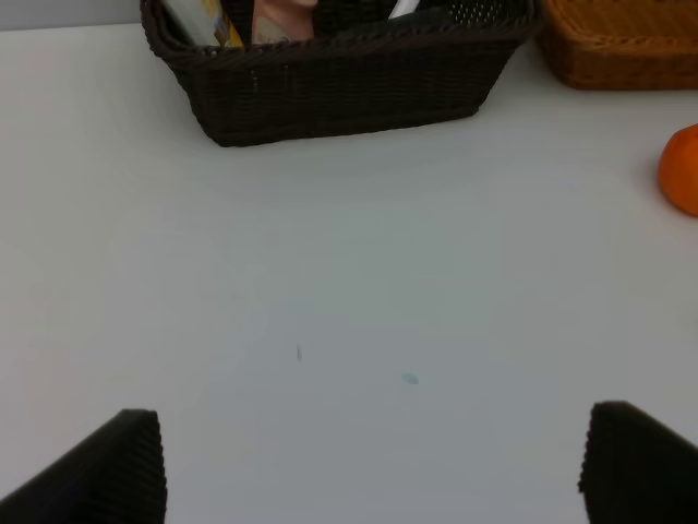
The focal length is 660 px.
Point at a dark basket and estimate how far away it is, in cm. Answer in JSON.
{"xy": [339, 92], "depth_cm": 39.9}
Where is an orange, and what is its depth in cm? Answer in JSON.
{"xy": [682, 168], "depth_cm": 40.1}
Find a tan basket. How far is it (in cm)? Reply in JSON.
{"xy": [622, 49], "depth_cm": 44.0}
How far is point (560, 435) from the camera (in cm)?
31.5
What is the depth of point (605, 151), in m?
0.454
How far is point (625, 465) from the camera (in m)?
0.098
